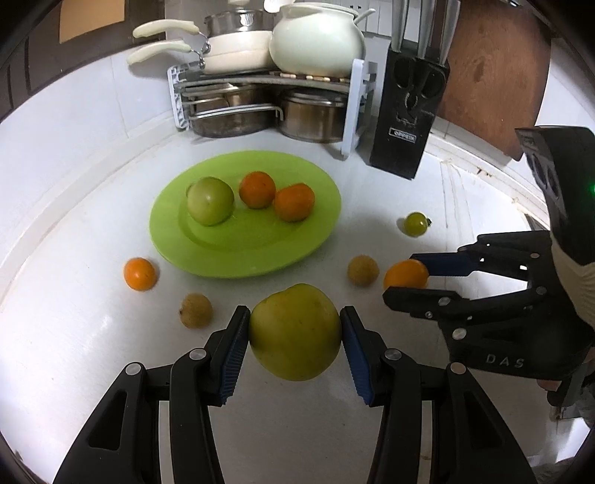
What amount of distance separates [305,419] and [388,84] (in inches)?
15.16

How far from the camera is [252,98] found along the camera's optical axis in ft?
1.151

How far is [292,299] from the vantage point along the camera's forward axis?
105 millimetres

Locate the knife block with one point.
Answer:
(405, 123)

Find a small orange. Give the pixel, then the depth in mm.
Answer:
(140, 274), 170 mm

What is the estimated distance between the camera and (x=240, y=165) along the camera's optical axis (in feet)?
0.999

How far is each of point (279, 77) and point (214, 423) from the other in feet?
1.371

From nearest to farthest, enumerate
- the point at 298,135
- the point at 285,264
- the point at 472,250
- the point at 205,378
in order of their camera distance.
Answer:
the point at 205,378 → the point at 472,250 → the point at 285,264 → the point at 298,135

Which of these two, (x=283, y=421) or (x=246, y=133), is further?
(x=246, y=133)

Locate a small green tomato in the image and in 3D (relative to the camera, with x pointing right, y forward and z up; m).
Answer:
(417, 224), at (0.137, 0.230, 0.031)

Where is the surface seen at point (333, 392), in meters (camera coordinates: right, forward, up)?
(0.028, 0.141, -0.100)

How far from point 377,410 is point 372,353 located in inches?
3.84

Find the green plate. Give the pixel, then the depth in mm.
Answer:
(223, 257), 197 mm

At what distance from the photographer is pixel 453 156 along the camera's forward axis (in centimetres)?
39.0

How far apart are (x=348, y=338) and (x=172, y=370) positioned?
0.253 feet

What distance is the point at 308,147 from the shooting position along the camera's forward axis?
1.233 feet

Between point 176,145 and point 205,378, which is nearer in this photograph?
point 205,378

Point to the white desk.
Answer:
(77, 211)

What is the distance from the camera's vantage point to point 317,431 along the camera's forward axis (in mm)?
122

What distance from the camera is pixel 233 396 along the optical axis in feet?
0.447

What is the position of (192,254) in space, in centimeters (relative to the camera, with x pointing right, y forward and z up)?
(-9.4, 19.6, -0.2)

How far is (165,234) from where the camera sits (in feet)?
0.684

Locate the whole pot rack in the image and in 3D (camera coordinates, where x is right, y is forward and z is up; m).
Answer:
(268,78), at (-0.041, 0.280, 0.271)
